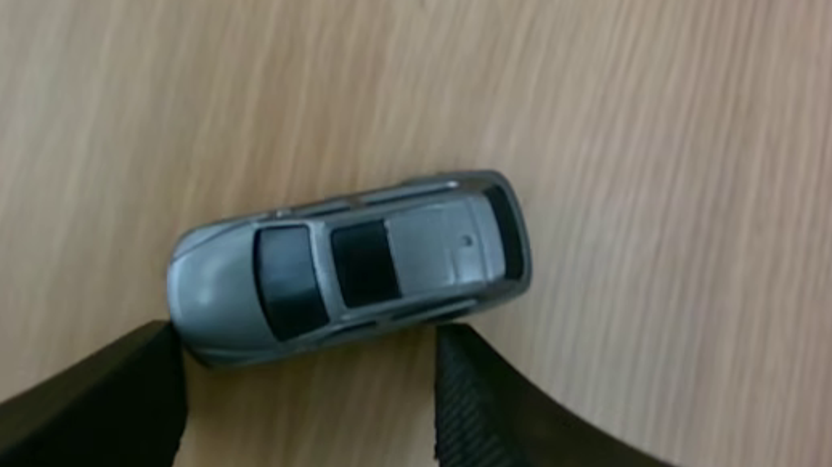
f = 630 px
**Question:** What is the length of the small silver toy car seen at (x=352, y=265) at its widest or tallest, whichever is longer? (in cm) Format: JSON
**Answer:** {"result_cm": 6.5}

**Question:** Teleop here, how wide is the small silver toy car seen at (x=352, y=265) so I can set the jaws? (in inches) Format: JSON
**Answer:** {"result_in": 1.0}

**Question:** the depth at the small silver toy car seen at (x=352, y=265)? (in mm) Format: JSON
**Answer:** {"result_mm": 107}

